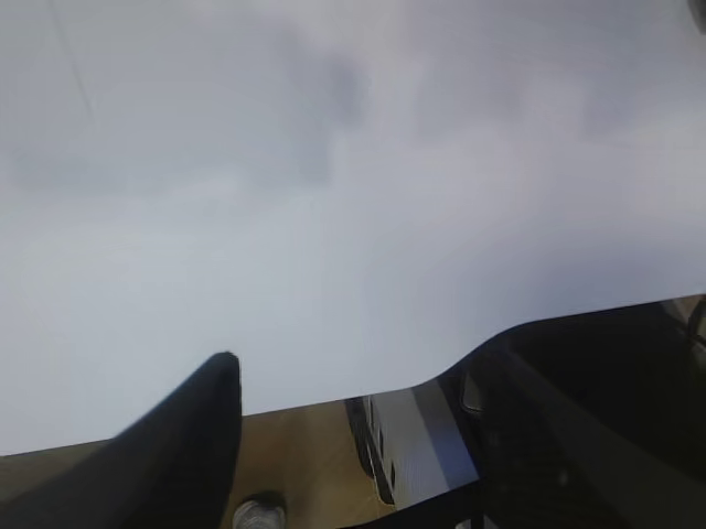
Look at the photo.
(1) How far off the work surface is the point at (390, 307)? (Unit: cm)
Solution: 0.0
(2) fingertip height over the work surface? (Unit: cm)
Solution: 10.9
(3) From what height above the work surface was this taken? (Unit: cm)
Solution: 21.1
